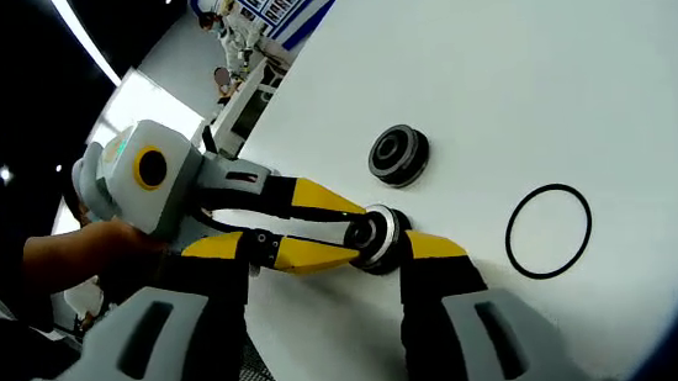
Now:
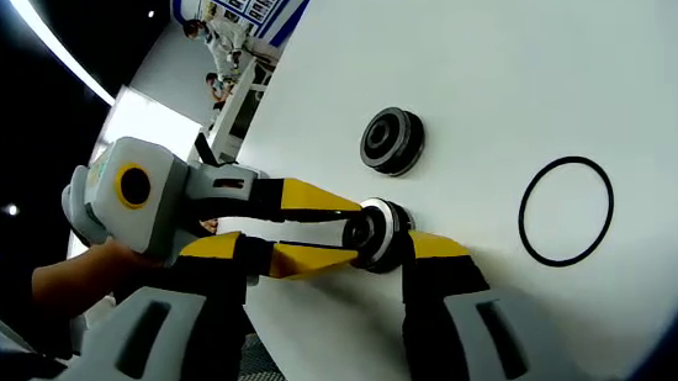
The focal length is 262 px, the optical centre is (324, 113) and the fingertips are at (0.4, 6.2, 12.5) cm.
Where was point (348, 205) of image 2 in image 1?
[353, 208]
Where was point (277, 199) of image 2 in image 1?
[289, 196]
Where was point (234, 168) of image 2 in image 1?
[248, 163]
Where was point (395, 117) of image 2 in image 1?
[404, 134]
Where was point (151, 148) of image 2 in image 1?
[170, 134]
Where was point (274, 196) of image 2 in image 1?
[285, 193]
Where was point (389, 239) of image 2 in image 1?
[389, 242]
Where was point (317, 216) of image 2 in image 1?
[323, 216]
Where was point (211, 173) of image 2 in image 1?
[225, 165]
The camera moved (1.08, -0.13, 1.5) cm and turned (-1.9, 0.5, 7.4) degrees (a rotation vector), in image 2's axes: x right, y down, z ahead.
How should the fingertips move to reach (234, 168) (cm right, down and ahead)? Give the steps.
In image 1: (248, 163)
Lens distortion: too large to triangulate
Depth by eye ≈ 17.0 cm
Right of the camera ≈ -6.2 cm
Down from the camera ≈ 3.8 cm
From the fingertips = (right, down, depth) - fingertips = (-6.2, 3.8, 17.0) - (0.4, 6.2, 12.5) = (-6.6, -2.4, 4.5) cm
Is that point where the fingertips would close? no
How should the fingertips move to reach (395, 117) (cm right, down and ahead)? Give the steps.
In image 1: (404, 134)
Lens distortion: small
Without the rotation = (404, 134) rotated by (1.9, -0.5, -7.4) degrees = (403, 115)
Parallax in x = 403 - 395 = 8 px, too small to triangulate
Depth by eye ≈ 15.8 cm
Right of the camera = (x - centre x) * depth / focal length = (395 - 324) * 15.8 / 262 = 4.3 cm
Down from the camera = (y - centre y) * depth / focal length = (117 - 113) * 15.8 / 262 = 0.2 cm
From the fingertips = (right, down, depth) - fingertips = (4.3, 0.2, 15.8) - (0.4, 6.2, 12.5) = (3.9, -6.0, 3.3) cm
Is that point where the fingertips would close? no
